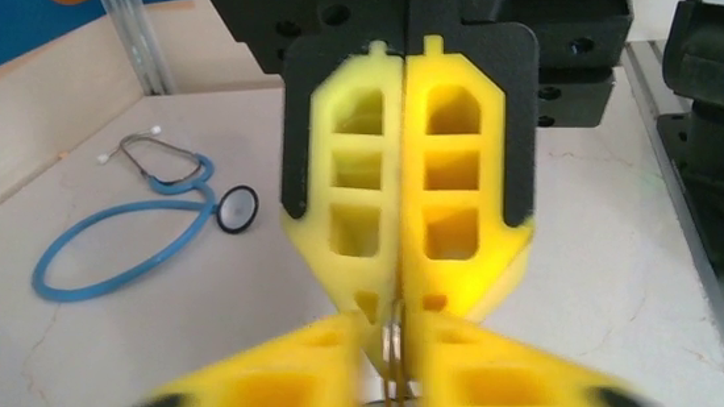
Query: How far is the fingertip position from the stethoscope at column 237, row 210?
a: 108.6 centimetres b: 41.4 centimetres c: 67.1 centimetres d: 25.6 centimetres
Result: b
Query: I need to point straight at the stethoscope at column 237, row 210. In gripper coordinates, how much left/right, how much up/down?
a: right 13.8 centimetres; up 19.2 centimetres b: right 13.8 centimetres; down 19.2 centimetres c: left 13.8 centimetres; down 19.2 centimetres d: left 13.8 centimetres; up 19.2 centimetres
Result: c
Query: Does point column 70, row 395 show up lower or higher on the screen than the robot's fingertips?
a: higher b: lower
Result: b
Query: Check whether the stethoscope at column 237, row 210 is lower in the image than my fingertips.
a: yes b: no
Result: b
